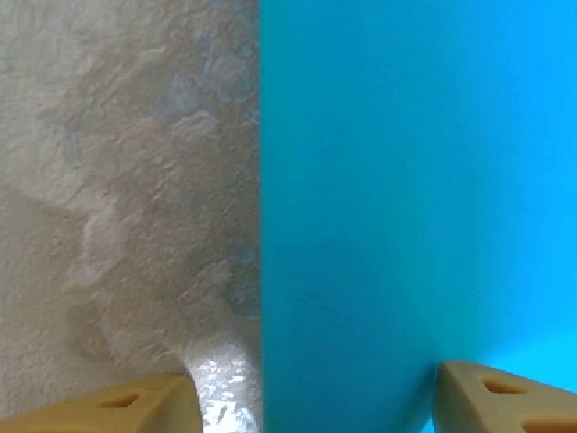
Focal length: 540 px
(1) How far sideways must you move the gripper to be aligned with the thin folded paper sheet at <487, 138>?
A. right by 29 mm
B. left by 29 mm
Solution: A.
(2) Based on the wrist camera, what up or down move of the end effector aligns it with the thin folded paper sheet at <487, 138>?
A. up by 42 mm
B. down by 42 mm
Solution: A.
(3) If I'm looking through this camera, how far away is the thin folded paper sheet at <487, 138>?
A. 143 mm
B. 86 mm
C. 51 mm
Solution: B.
